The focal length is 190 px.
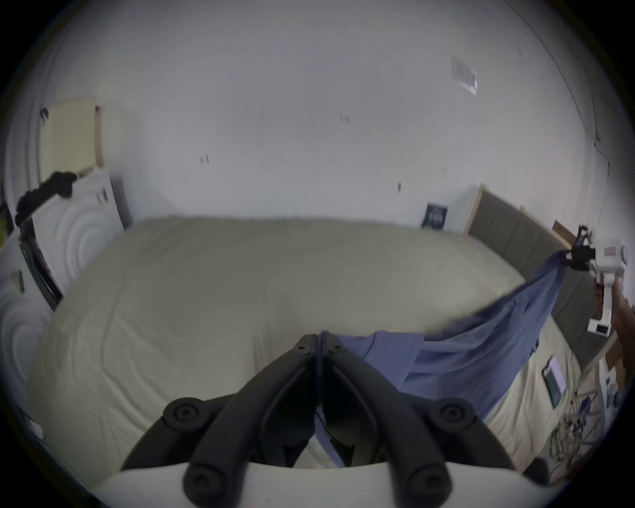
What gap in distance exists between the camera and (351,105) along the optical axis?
637 mm

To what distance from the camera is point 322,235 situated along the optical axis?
703 mm

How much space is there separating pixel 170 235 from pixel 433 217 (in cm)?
135.2

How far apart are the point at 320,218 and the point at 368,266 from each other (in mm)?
385

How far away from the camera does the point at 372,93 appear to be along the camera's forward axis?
1.982ft

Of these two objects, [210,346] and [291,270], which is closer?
[210,346]

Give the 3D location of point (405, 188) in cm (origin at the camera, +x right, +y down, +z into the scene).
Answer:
(45.8, -35.0, 87.7)

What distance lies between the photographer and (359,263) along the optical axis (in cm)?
57.7

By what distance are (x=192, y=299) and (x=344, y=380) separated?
456mm

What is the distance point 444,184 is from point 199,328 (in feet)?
4.10

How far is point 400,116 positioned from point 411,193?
40.6cm

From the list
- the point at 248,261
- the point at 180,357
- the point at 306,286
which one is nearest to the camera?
the point at 180,357

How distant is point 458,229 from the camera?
3.442ft

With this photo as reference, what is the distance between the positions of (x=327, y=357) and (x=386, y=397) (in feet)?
0.12

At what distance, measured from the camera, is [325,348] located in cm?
9.1

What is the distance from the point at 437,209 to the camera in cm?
95.4

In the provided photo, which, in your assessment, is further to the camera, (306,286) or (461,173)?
(461,173)

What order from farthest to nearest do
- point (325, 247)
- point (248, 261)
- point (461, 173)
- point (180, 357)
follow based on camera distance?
point (461, 173) > point (325, 247) > point (248, 261) > point (180, 357)

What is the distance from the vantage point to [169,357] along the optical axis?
25.8cm

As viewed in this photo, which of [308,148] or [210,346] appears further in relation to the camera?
[308,148]

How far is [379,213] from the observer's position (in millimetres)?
947

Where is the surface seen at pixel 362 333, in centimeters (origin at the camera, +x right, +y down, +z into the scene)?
(9.5, 16.9, 37.2)

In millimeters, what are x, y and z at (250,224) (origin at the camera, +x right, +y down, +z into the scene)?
(-274, -126, 734)
